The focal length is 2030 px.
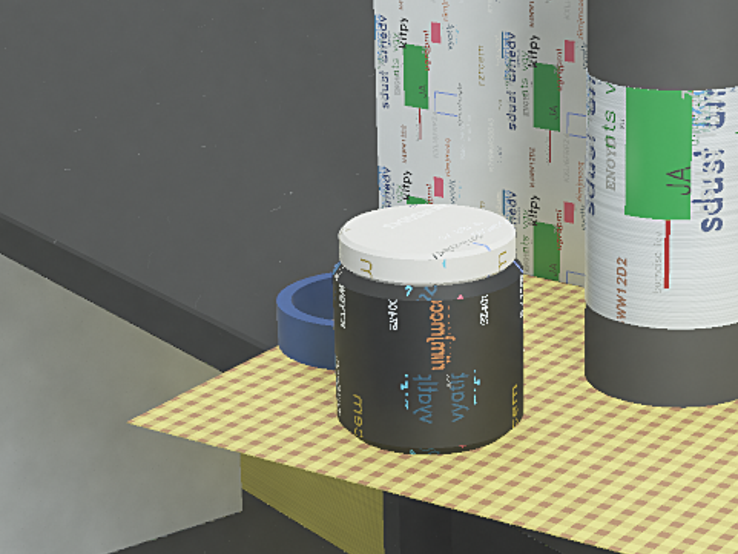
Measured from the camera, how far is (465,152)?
1165 mm

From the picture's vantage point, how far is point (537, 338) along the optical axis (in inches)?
41.83

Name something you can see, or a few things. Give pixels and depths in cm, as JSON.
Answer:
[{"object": "jar", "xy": [428, 329], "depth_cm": 89.7}]

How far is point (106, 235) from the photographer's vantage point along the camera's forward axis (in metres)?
1.257

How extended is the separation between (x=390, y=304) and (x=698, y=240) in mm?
153

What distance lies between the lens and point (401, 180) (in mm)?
1202

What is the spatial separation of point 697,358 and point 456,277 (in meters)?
0.139

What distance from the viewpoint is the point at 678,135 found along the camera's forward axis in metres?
0.925

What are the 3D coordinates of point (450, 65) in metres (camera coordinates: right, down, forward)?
(0.046, -0.121, 1.155)

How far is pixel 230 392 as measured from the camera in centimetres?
100.2

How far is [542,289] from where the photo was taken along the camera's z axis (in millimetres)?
1137

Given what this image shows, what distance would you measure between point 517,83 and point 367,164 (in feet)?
0.929

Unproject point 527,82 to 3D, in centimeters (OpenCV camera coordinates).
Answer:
(8.8, -10.8, 112.4)

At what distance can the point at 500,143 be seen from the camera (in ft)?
3.762

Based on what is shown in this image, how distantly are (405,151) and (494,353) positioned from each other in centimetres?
30.4
